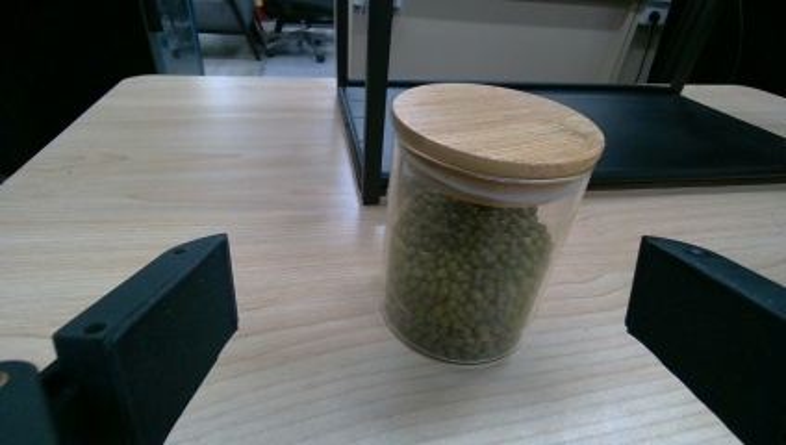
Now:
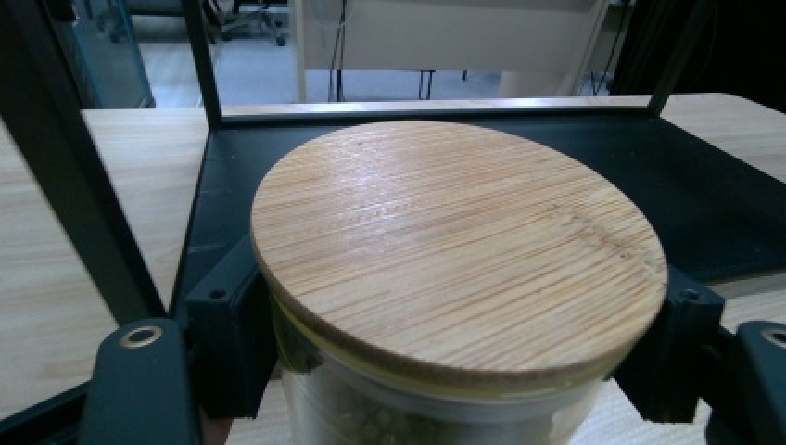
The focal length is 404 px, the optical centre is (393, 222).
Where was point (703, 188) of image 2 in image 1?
[711, 135]
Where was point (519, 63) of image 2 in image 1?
[551, 77]
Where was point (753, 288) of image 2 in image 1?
[744, 191]
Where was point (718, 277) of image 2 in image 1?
[716, 177]
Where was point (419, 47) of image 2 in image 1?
[457, 60]
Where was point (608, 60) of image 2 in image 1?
[637, 75]
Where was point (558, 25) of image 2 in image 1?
[589, 41]
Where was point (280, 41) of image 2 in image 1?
[320, 58]
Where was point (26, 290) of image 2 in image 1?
[257, 162]
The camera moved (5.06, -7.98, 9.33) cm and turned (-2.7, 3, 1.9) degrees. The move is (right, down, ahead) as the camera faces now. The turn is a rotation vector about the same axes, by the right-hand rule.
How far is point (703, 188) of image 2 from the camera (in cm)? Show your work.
In image 1: (711, 135)
Lens distortion: small
Corrected for the turn = (711, 135) rotated by (2.7, -3, -1.9) degrees = (678, 109)
Disparity in y = 109 - 188 = -79 px
Pixels from centre = 109 - 222 = -113 px
Depth = (focal length * move down - pixels from centre * move ahead) / disparity = (404 * (-7.98) - (-113) * 9.33) / (-79) = (-3223.92 - (-1054.29)) / (-79) = -2169.63 / (-79) = 27.5 cm
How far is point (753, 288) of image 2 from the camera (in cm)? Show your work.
In image 1: (744, 191)
Lens distortion: small
Corrected for the turn = (744, 191) rotated by (2.7, -3, -1.9) degrees = (709, 163)
Disparity in y = 163 - 288 = -125 px
Pixels from centre = 163 - 222 = -59 px
Depth = (focal length * move down - pixels from centre * move ahead) / disparity = (404 * (-7.98) - (-59) * 9.33) / (-125) = (-3223.92 - (-550.47)) / (-125) = -2673.45 / (-125) = 21.4 cm
